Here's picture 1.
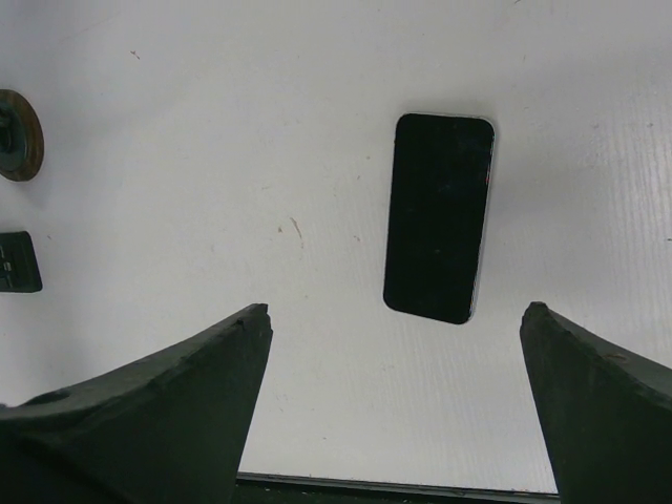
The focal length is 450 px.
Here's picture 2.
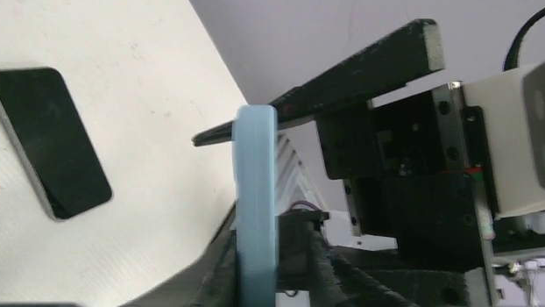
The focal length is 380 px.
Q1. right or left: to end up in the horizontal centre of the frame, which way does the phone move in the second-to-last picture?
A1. Left.

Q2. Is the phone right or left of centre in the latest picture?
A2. Left.

